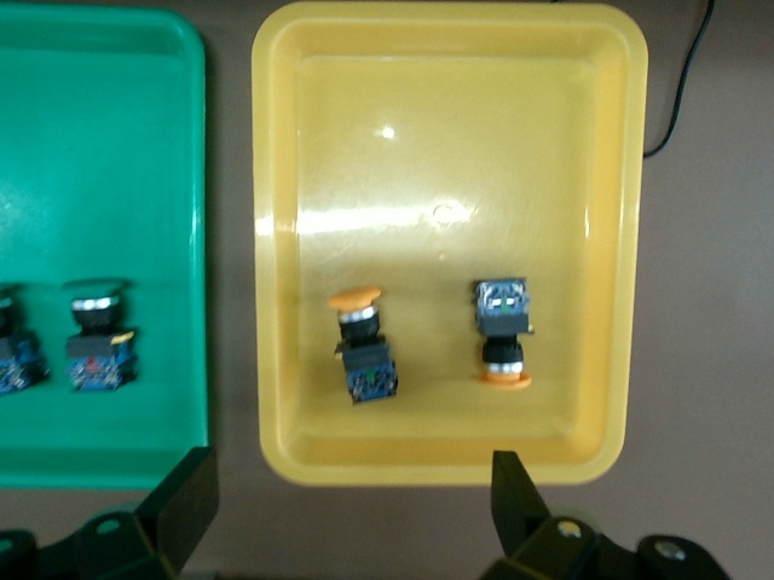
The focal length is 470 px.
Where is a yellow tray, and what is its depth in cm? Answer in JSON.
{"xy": [444, 145], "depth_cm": 34.1}
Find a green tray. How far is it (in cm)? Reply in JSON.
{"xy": [103, 83], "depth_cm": 33.3}
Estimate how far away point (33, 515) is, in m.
0.364
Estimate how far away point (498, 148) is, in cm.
34.2
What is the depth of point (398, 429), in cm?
36.5
